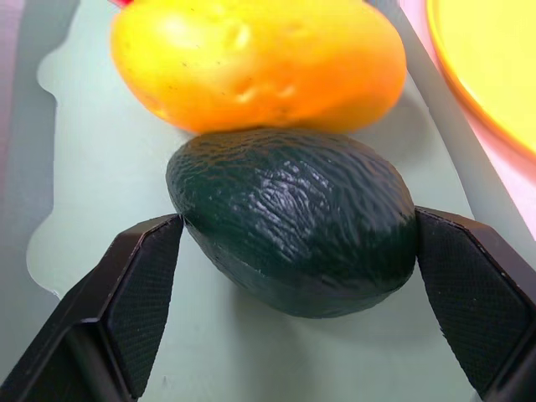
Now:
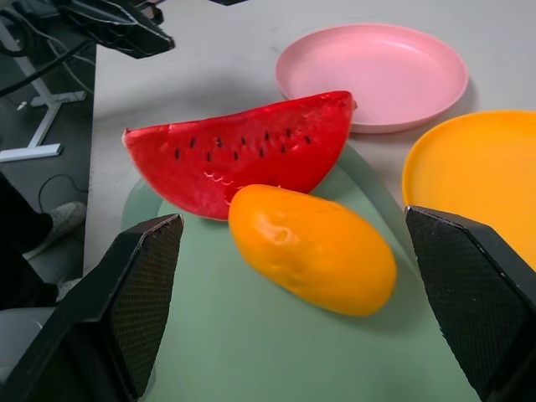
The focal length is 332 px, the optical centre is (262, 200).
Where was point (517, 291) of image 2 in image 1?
on the gripper
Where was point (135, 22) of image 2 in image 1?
out of view
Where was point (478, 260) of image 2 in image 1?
on the gripper
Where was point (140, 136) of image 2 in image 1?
out of view
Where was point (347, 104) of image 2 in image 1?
out of view
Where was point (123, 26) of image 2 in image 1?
out of view
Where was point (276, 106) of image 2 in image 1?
out of view
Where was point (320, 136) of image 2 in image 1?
out of view
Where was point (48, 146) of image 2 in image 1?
out of view
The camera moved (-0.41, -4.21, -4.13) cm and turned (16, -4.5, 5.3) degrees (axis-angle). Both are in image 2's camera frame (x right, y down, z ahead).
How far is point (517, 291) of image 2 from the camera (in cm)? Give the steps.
In image 1: it moves with the camera, so can't triangulate
Depth by eye ≈ 6.0 cm
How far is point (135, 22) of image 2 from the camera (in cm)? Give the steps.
In image 1: out of view, so can't triangulate
Depth by eye ≈ 15.2 cm
